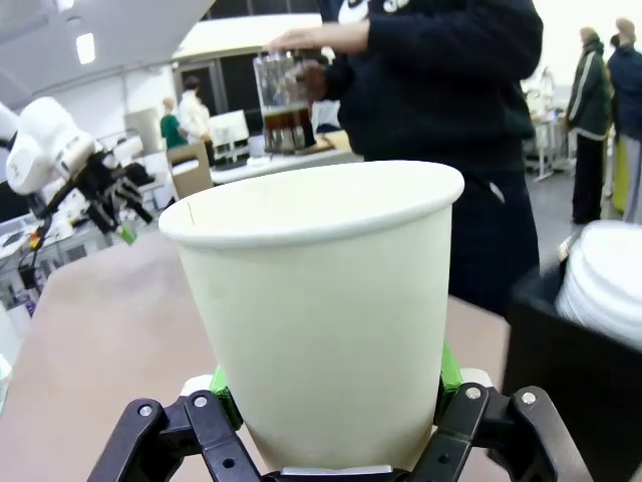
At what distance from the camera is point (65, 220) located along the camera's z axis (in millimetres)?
1886

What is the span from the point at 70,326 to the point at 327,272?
25.51 inches

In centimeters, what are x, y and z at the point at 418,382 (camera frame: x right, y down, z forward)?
(2.7, 3.6, 9.3)

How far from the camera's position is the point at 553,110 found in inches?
168.95

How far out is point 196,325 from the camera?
0.478 m

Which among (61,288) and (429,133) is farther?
(61,288)

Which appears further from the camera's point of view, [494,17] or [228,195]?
[494,17]

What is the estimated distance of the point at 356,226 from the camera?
0.067 metres

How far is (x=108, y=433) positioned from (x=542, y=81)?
19.011ft

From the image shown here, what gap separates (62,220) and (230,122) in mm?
3530

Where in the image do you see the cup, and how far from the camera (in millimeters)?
[321, 302], 73 millimeters

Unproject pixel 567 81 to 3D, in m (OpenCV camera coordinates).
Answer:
(3.499, -2.388, 3.955)

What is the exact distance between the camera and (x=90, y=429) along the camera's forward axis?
303 millimetres

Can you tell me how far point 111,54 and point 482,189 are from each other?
18.478ft

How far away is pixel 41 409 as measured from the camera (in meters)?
0.331

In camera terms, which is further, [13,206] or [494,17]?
[13,206]

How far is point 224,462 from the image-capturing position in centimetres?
7.9

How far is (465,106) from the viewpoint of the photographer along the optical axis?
47.4 cm
